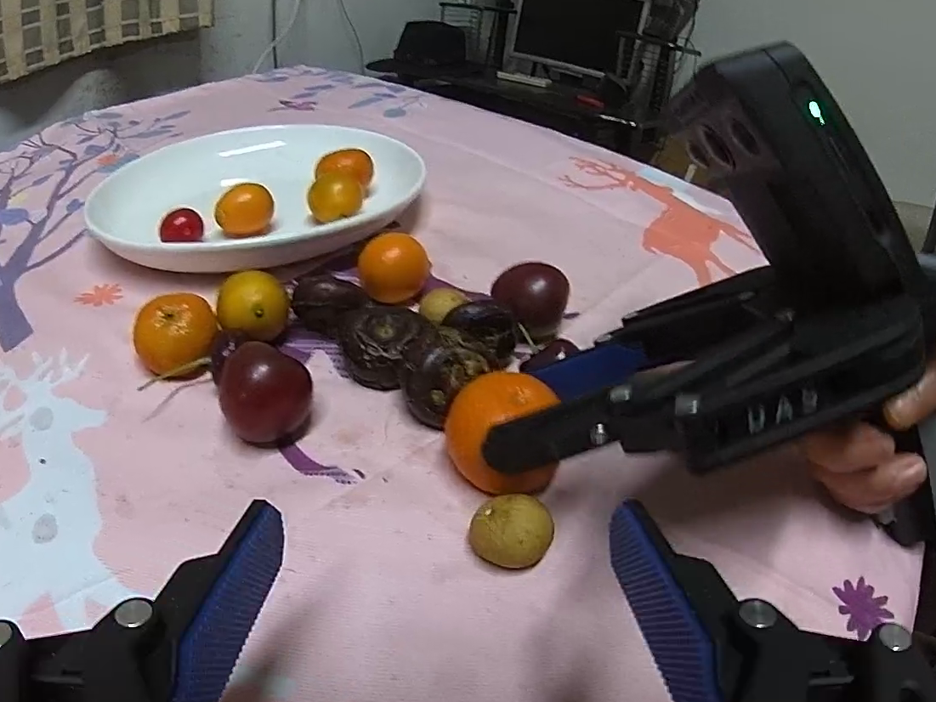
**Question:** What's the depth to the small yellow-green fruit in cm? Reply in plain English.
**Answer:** About 16.2 centimetres from the camera.

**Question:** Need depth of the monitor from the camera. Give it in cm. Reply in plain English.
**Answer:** The depth is 126.9 centimetres.

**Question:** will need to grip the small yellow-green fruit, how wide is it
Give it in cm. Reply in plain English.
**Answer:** It measures about 2.8 centimetres.

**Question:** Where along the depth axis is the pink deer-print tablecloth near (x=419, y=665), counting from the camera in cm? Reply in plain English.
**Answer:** The camera is 14.3 centimetres from the pink deer-print tablecloth.

